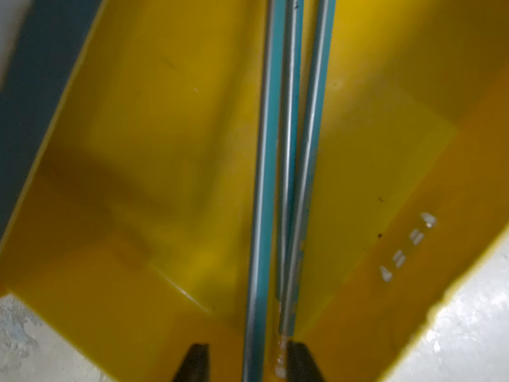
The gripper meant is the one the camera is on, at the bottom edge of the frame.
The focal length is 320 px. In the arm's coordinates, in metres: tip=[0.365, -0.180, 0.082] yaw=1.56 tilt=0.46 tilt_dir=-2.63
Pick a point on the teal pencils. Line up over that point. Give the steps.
Teal pencils: at (270, 99)
Spot straight below the gripper: (262, 340)
Offset right in the picture ≈ -0.001 m
Offset up in the picture ≈ 0.077 m
Picture right, in the arm's axes = (cos(yaw), sin(yaw)) = (cos(1.56), sin(1.56)) = (0.011, 1.000)
Picture up, in the arm's axes = (-sin(yaw), cos(yaw)) = (-1.000, 0.011)
Move = offset right × picture right + offset up × picture up = -0.001 × (0.011, 1.000) + 0.077 × (-1.000, 0.011) = (-0.077, 0.000) m
New position = tip + move = (0.365, -0.180) + (-0.077, 0.000) = (0.288, -0.180) m
Distance to move = √((-0.077)² + 0.000²) = 0.077 m
Already lined up (within 0.02 m)? 0.077 ≥ 0.02, so no
